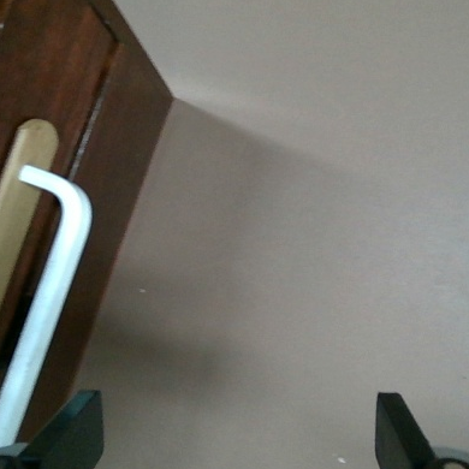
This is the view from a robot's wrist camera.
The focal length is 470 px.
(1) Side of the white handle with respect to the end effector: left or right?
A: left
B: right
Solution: A
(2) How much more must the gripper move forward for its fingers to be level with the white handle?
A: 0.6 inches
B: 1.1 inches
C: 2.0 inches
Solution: B
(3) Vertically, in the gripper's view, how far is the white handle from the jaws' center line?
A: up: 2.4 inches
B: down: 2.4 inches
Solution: A
